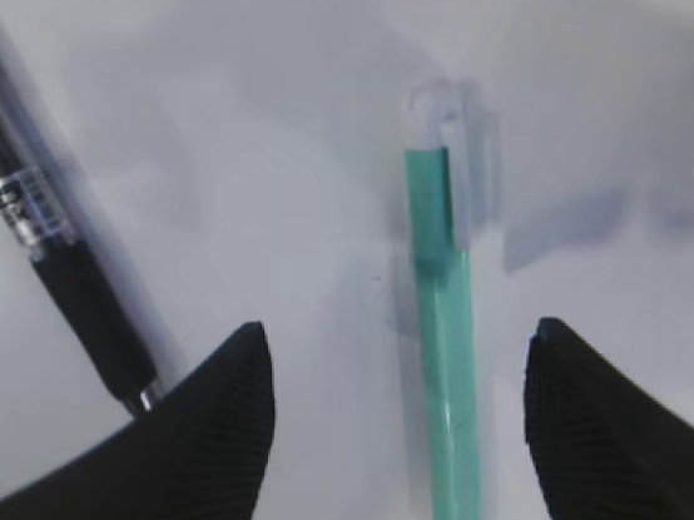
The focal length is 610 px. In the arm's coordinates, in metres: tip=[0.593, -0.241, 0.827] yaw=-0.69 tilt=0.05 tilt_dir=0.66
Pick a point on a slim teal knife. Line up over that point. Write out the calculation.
Slim teal knife: pixel (445, 310)
Where the gripper would land: (393, 263)
Offset right in the picture ~ 0.012 m
Offset up in the picture ~ -0.007 m
Picture right, in the arm's axes = (cos(yaw), sin(yaw)) = (cos(-0.69), sin(-0.69)) = (0.771, -0.637)
Picture up, in the arm's axes = (-sin(yaw), cos(yaw)) = (0.637, 0.771)
Move = offset right * picture right + offset up * picture up = 0.012 * (0.771, -0.637) + (-0.007) * (0.637, 0.771) = (0.005, -0.013) m
Goal = tip + move = (0.593, -0.241) + (0.005, -0.013) = (0.598, -0.254) m
Length of the move = sqrt(0.005**2 + (-0.013)**2) = 0.014 m
Lined up before the move (within 0.02 m)? 0.014 < 0.02, so yes
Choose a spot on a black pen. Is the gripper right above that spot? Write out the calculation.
Black pen: pixel (69, 296)
Where the gripper would land: (393, 263)
Offset right in the picture ~ -0.075 m
Offset up in the picture ~ -0.003 m
Picture right, in the arm's axes = (cos(yaw), sin(yaw)) = (cos(-0.69), sin(-0.69)) = (0.771, -0.637)
Picture up, in the arm's axes = (-sin(yaw), cos(yaw)) = (0.637, 0.771)
Move = offset right * picture right + offset up * picture up = -0.075 * (0.771, -0.637) + (-0.003) * (0.637, 0.771) = (-0.060, 0.045) m
Goal = tip + move = (0.593, -0.241) + (-0.060, 0.045) = (0.533, -0.196) m
Length of the move = sqrt((-0.060)**2 + 0.045**2) = 0.075 m
Lined up (within 0.02 m)? 0.075 >= 0.02, so no
